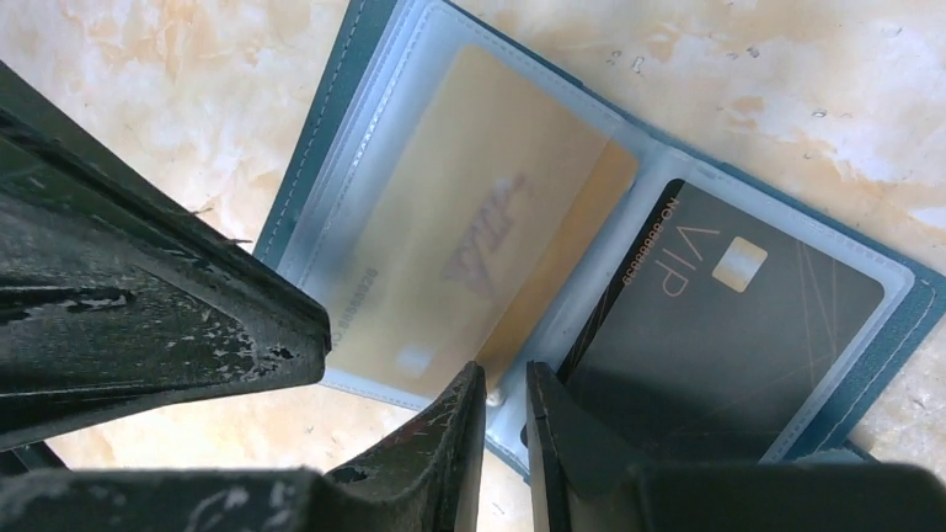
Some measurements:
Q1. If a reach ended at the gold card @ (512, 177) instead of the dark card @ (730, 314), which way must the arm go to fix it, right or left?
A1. right

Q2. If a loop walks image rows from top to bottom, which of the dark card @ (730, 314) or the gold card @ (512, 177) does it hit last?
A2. the dark card

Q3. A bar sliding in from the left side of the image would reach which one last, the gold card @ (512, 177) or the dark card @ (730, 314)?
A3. the dark card

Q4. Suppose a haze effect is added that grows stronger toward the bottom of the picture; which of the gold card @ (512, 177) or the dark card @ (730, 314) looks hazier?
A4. the dark card

